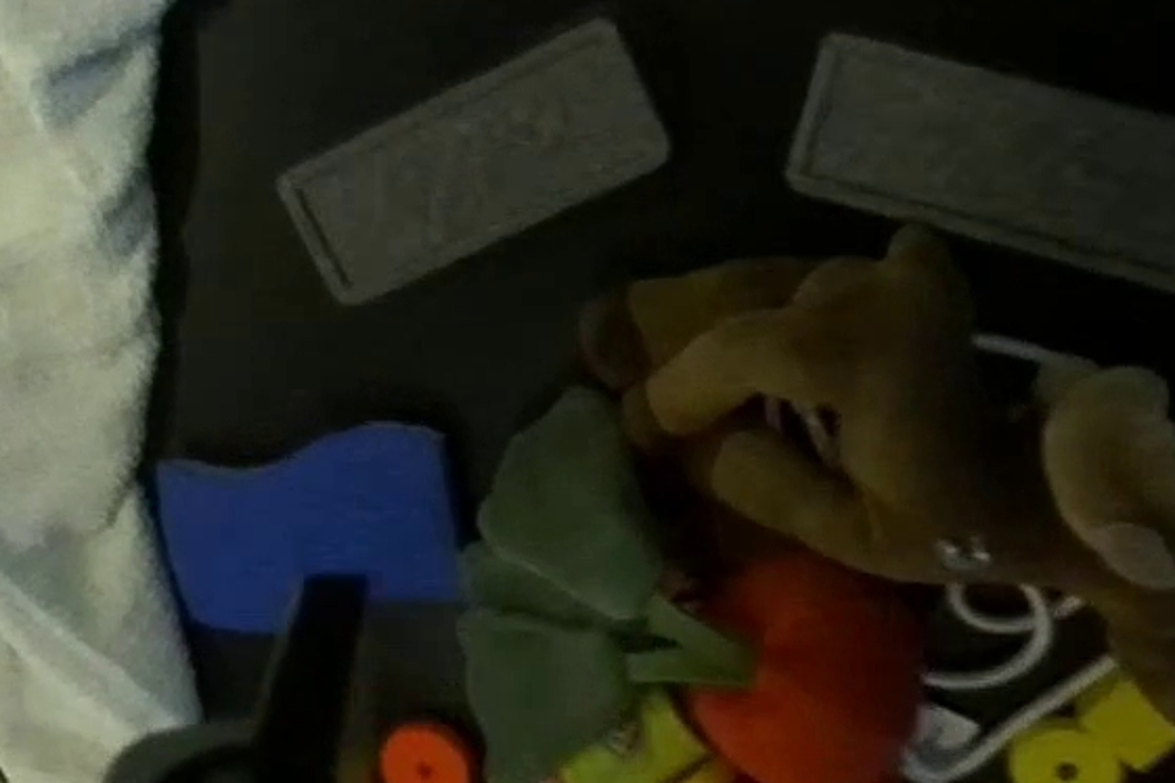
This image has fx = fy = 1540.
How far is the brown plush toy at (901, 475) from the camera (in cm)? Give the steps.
Actual span ≈ 8.3 cm
Opposite edges: (859, 567), (973, 322)
Span in the image = √((973 - 859)² + (567 - 322)²) = 270 px
Distance = focal length × actual span / span in the image = 1540 × 8.3 / 270 = 47.3 cm
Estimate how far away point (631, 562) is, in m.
0.496
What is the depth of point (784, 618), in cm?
49.0
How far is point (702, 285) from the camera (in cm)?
49.5
